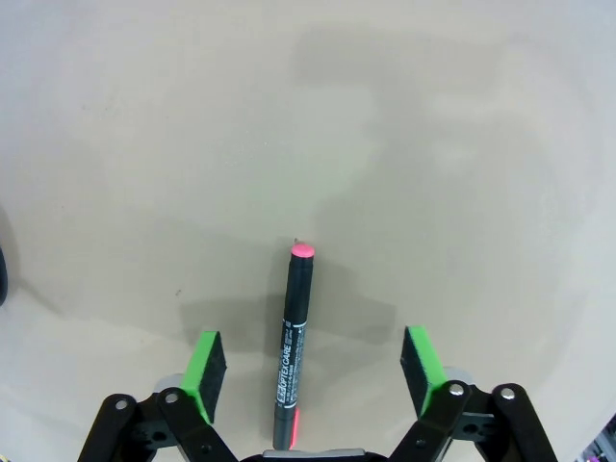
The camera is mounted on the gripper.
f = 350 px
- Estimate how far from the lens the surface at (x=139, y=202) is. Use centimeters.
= 13.5
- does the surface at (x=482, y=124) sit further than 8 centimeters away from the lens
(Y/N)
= Y.
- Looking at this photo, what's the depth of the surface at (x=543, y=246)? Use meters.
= 0.141
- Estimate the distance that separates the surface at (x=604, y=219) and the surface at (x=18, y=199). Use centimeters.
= 30.4
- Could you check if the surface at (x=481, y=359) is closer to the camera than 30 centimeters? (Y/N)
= Y.
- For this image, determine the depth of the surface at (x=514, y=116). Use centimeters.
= 12.0
